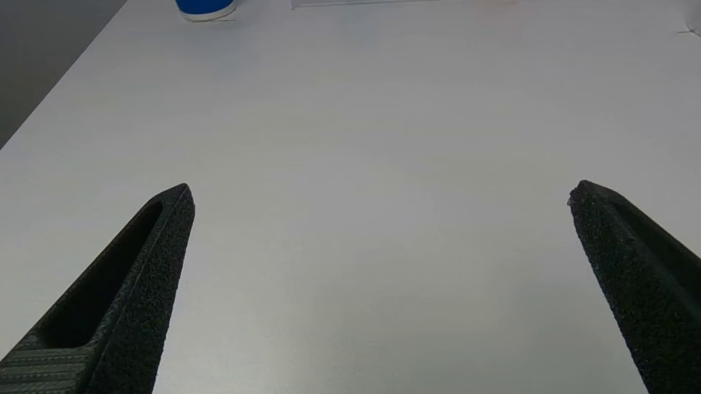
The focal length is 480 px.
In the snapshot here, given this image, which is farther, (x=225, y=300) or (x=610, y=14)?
(x=610, y=14)

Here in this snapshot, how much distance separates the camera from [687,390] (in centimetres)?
7.7

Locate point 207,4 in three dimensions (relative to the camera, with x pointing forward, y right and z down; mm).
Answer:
(498, -147, -198)

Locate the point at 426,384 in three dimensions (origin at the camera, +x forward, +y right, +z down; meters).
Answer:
(0.219, 0.035, 0.087)

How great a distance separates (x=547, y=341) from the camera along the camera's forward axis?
22.9 cm

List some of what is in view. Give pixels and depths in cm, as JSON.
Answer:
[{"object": "white table", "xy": [356, 170], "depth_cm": 32.9}]

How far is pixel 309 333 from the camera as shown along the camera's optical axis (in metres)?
0.241

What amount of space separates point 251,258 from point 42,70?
2.479ft

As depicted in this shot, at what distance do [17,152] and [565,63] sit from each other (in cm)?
45.0

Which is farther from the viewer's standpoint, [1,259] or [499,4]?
[499,4]

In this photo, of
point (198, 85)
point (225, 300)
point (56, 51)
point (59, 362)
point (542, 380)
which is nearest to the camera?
point (59, 362)

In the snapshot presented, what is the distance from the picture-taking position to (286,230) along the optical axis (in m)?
0.293

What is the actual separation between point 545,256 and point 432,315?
0.249ft

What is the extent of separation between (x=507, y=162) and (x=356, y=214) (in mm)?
111

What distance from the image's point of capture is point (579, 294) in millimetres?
247

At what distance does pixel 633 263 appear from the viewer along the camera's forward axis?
0.306 ft

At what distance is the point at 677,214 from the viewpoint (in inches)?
11.15

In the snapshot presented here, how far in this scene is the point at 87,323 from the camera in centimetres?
8.2
